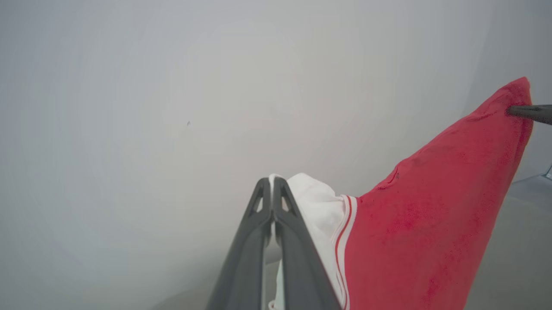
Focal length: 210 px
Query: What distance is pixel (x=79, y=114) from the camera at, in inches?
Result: Somewhere near 14.4 inches.
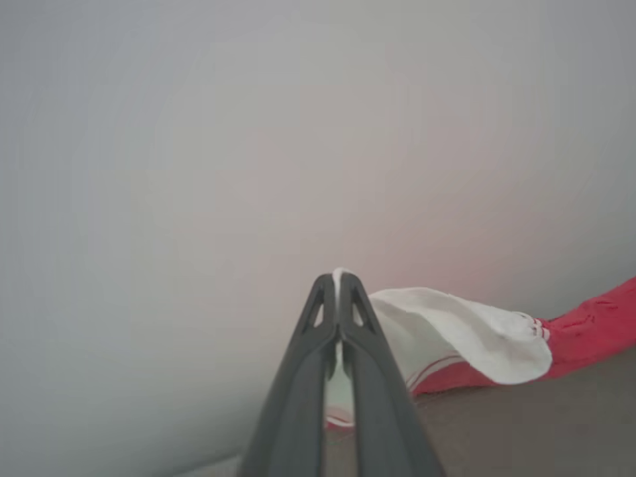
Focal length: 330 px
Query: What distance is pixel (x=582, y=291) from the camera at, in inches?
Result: Somewhere near 16.3 inches.
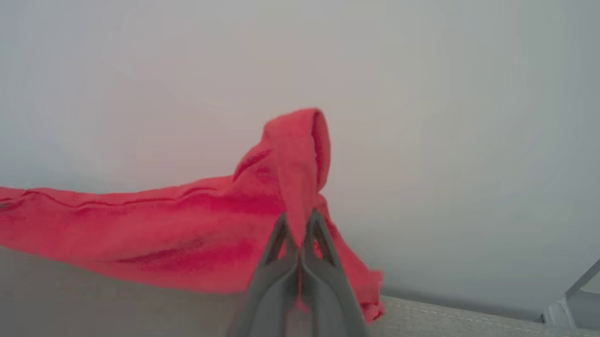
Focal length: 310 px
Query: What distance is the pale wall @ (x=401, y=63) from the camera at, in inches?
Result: Somewhere near 9.1 inches.
